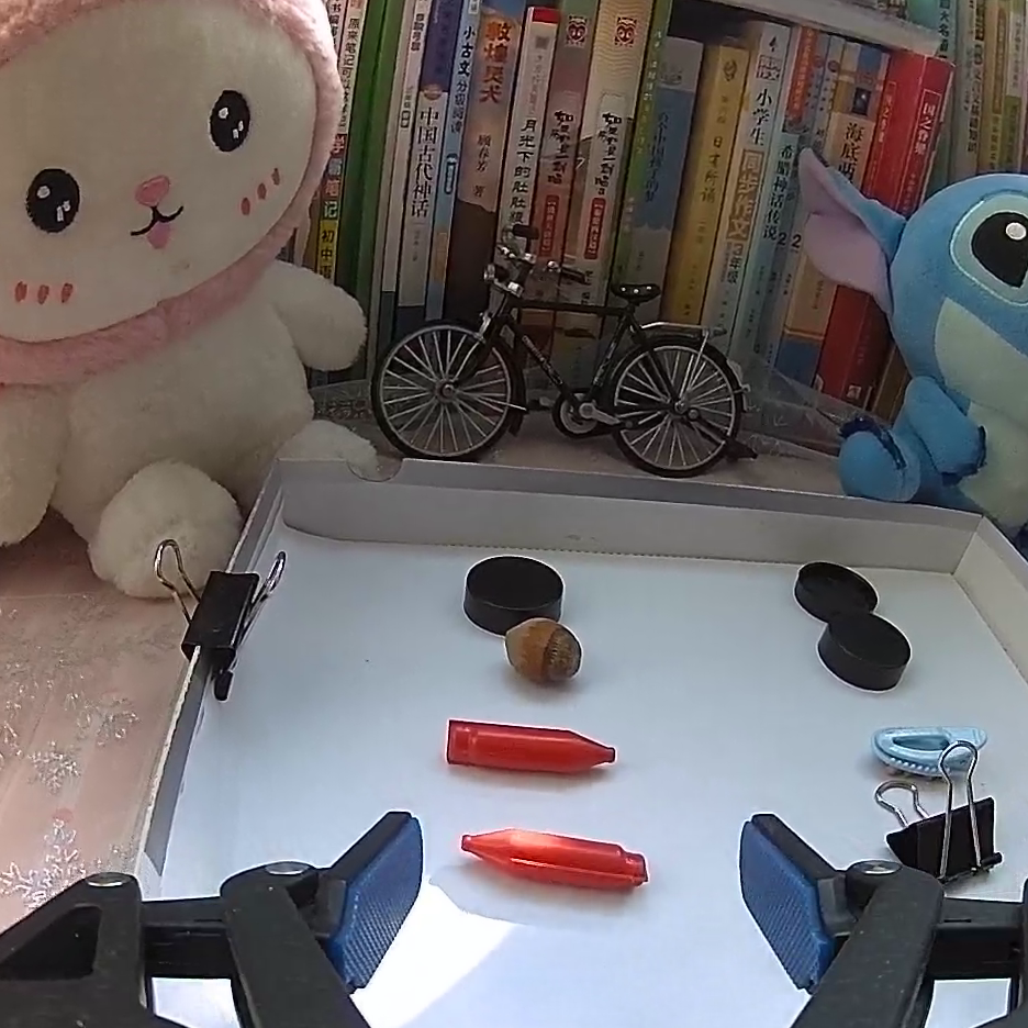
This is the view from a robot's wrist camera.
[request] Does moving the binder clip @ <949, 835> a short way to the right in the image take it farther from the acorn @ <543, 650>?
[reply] yes
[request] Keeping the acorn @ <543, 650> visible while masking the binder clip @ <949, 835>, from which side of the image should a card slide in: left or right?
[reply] right
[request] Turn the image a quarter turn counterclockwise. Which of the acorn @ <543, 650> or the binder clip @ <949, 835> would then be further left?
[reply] the acorn
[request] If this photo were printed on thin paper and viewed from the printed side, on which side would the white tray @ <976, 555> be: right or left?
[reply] right
